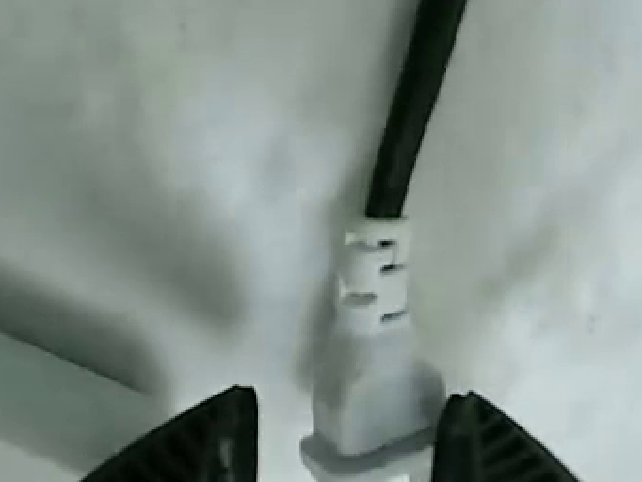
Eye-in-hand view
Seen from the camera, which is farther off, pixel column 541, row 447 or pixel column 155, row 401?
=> pixel column 155, row 401
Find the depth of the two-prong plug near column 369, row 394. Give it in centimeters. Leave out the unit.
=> 12.4
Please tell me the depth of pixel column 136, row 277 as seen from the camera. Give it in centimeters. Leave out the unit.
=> 13.1
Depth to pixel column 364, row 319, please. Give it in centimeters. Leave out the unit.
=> 12.3
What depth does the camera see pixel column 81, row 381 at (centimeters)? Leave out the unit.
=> 13.3
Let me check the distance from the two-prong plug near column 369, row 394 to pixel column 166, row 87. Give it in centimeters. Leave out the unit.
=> 5.2
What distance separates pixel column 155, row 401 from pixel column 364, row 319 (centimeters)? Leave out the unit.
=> 4.0
